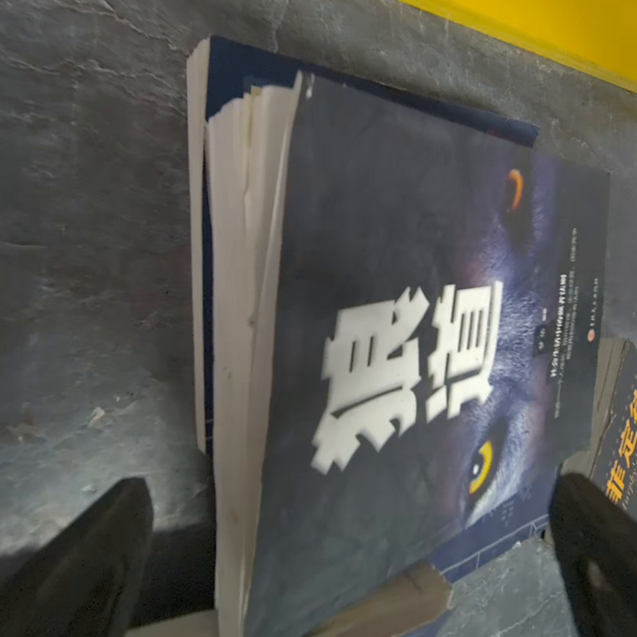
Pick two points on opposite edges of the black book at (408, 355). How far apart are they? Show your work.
Real size ≈ 15.5 cm
Edge pixels: (400, 101), (416, 561)
Size in the image = √((416 − 400)² + (561 − 101)²) = 460 px
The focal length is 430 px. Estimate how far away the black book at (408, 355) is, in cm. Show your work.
Depth = focal length × real size / size in the image = 430 × 15.5 / 460 = 14.5 cm
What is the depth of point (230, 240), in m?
0.112
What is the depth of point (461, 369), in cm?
16.7
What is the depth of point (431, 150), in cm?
13.2
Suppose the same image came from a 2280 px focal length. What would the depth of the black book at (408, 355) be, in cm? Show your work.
Depth = focal length × real size / size in the image = 2280 × 15.5 / 460 = 76.8 cm
